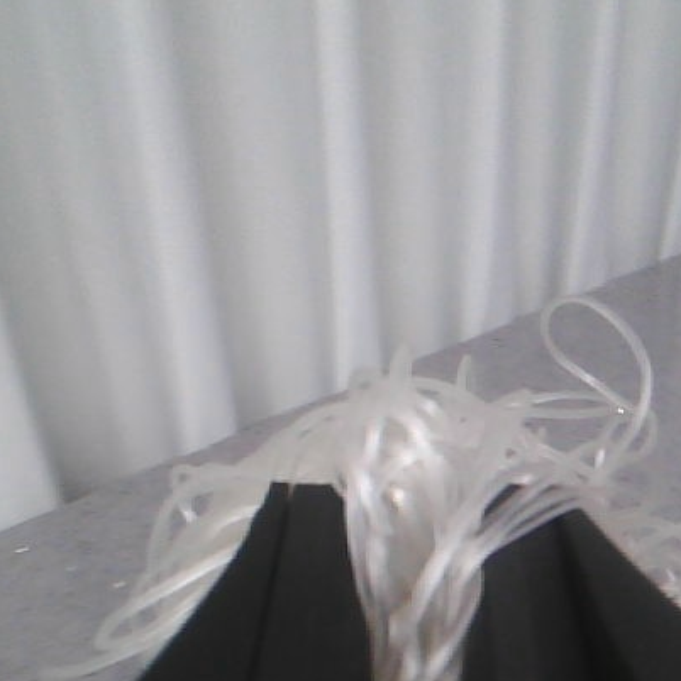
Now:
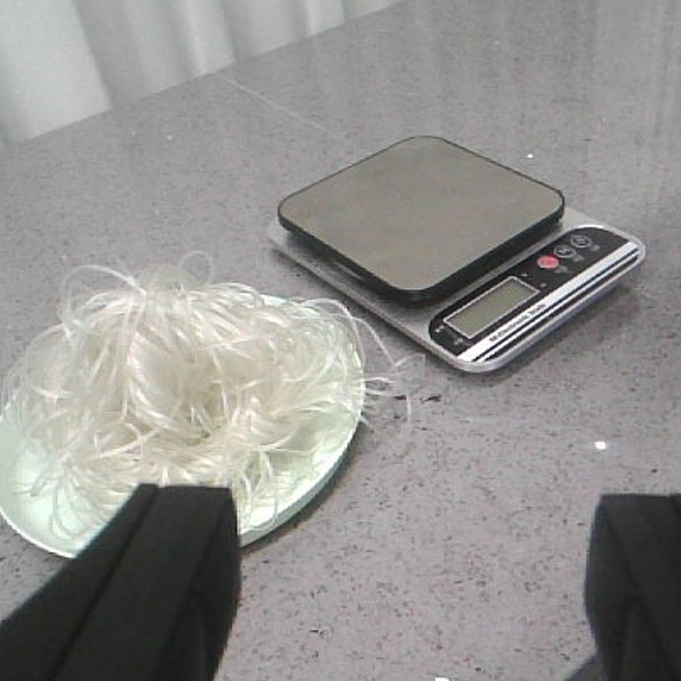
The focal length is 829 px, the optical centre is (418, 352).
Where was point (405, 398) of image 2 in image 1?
out of view
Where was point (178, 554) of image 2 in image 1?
on the gripper
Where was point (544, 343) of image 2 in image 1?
out of view
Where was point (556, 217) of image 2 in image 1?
out of view
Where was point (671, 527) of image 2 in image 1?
on the gripper
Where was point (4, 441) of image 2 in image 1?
out of view
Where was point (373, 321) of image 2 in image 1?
out of view
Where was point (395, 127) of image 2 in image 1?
hidden
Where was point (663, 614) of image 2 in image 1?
on the gripper
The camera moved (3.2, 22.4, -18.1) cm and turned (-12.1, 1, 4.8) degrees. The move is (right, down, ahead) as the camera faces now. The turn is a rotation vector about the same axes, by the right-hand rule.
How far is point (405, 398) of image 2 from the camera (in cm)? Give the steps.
Match in image 1: out of view, so can't triangulate
Depth by eye: about 43.2 cm
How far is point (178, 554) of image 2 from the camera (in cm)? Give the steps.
Match in image 1: it moves with the camera, so can't triangulate
Depth by eye: about 9.4 cm
